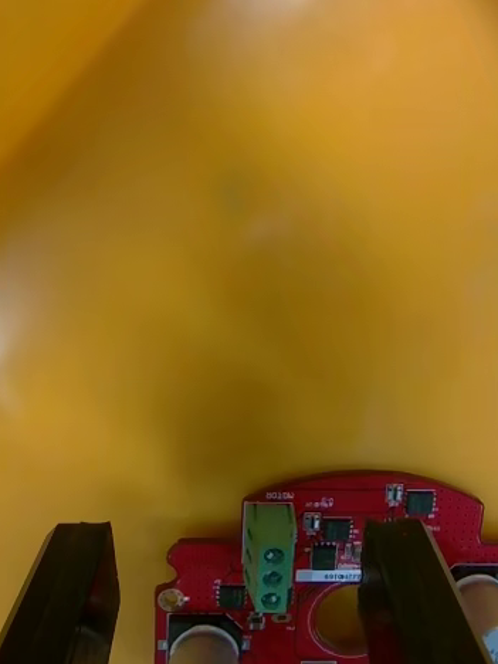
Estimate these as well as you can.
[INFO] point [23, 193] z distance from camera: 9.5 centimetres
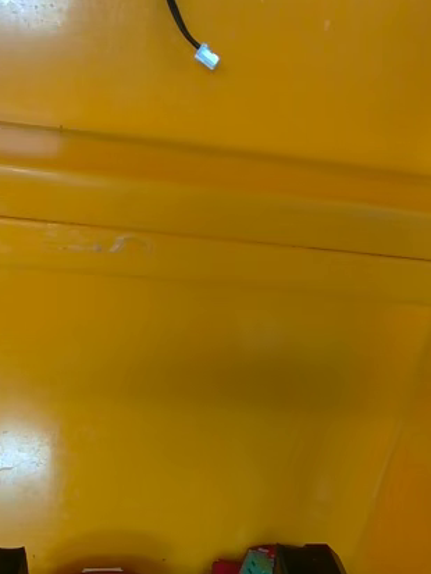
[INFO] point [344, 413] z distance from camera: 27.6 centimetres
